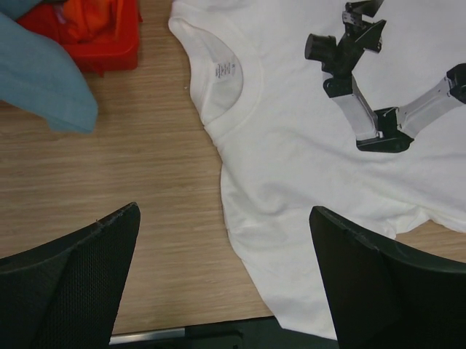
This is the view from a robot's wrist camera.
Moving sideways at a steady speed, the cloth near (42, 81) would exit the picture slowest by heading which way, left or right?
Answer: Right
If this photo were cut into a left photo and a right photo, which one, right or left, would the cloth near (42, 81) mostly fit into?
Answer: Left
